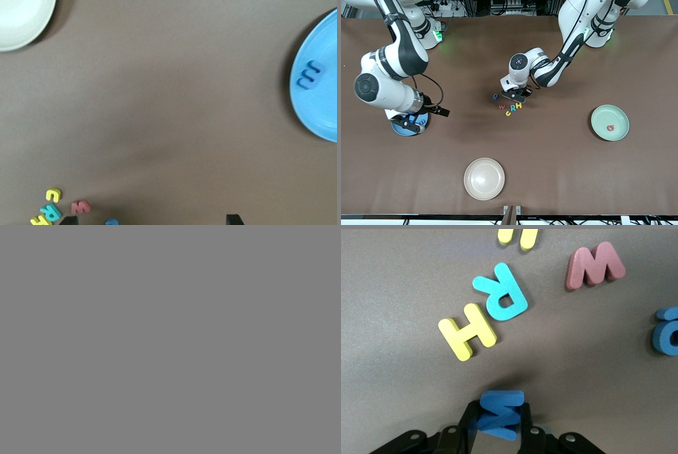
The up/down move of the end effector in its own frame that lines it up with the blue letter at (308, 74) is 112 millimetres up.
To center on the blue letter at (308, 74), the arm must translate right.
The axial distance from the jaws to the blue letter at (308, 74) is 193 millimetres.
